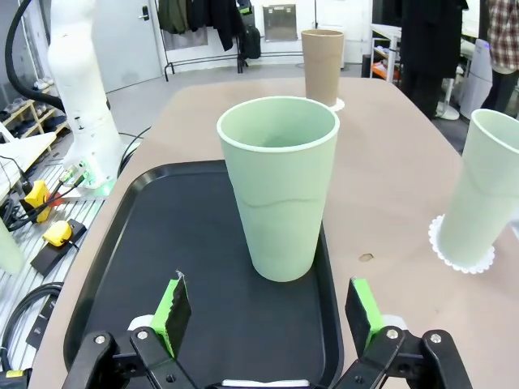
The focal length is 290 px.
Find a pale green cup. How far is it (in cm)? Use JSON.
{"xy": [280, 182], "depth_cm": 18.7}
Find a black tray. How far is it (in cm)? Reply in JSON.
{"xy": [187, 244], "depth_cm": 33.1}
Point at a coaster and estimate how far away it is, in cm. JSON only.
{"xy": [484, 261], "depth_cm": 27.3}
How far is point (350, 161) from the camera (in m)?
0.434
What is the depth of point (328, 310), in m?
0.247
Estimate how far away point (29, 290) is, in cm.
44.9
